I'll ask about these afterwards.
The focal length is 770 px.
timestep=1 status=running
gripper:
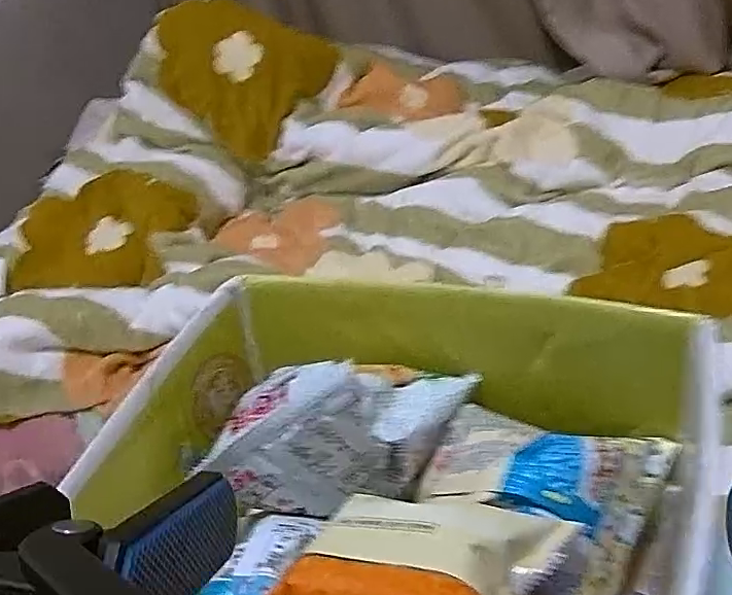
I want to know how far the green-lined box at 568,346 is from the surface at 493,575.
133 mm or so.
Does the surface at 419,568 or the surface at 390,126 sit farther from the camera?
The surface at 390,126 sits farther back.
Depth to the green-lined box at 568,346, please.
Around 347 mm.
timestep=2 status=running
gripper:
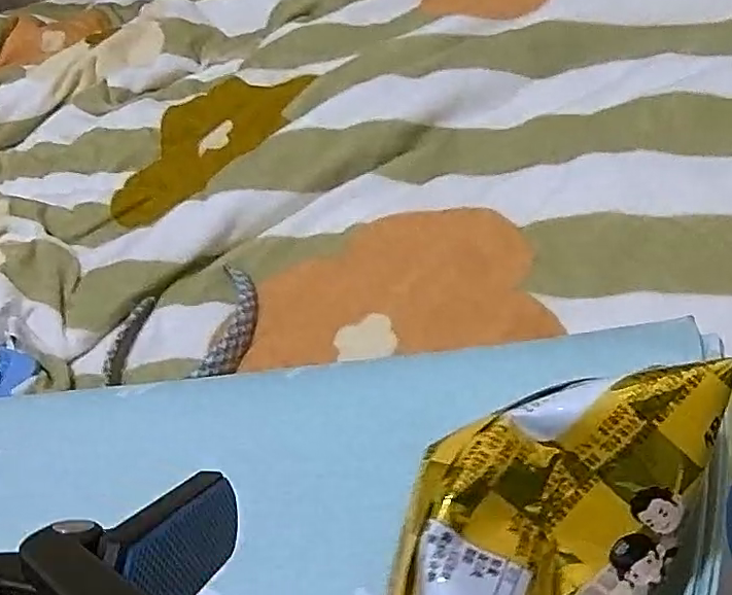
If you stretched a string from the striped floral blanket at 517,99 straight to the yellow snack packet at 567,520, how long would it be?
Straight line: 561 mm.
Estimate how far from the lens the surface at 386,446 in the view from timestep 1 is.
Roughly 333 mm.
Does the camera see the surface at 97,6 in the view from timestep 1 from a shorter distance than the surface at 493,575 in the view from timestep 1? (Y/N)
N
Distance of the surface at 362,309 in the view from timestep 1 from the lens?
The surface at 362,309 in the view from timestep 1 sits about 385 mm away.
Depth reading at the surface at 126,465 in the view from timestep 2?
Roughly 289 mm.
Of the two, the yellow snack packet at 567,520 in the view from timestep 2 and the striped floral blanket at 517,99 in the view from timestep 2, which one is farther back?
the striped floral blanket
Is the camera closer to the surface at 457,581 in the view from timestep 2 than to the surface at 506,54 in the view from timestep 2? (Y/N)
Y
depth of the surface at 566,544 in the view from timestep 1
About 276 mm from the camera.
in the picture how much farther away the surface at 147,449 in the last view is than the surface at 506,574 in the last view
158 mm.
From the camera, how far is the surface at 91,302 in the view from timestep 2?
Maybe 703 mm.
